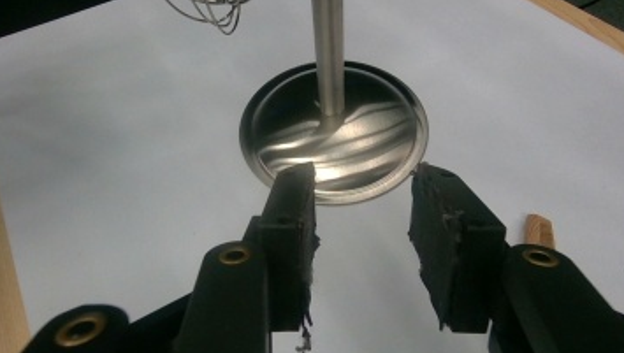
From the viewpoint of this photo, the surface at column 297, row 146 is 29.0 centimetres away.
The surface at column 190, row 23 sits 39.4 centimetres from the camera.
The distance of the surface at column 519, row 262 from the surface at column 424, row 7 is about 37.8 centimetres.
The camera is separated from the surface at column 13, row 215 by 28.1 centimetres.
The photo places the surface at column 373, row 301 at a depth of 22.9 centimetres.
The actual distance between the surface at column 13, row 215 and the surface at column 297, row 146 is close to 21.1 centimetres.
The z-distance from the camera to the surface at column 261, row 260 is 7.0 centimetres.
